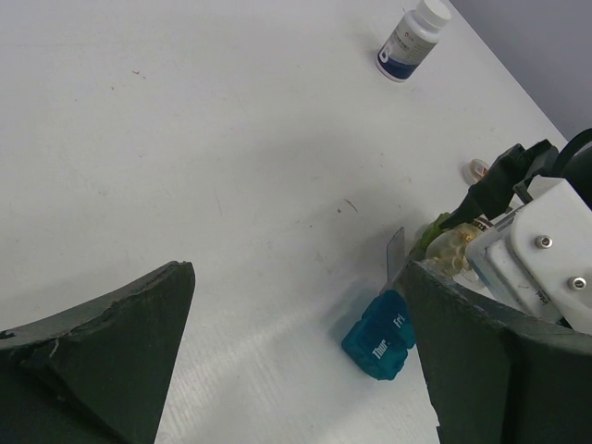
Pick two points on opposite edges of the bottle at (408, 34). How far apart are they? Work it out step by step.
Physical span: about 4.6 cm
Edge pixels: (398, 26), (428, 51)
Apparent span = sqrt((428 - 398)^2 + (51 - 26)^2) = 39 px
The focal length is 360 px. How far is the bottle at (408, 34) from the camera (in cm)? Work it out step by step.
Depth = focal length * physical span / apparent span = 360 * 4.6 / 39 = 42.5 cm
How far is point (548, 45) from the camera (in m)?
0.605
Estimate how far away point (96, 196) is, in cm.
24.2
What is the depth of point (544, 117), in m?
0.590
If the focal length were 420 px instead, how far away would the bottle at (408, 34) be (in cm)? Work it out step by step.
Depth = focal length * physical span / apparent span = 420 * 4.6 / 39 = 49.5 cm
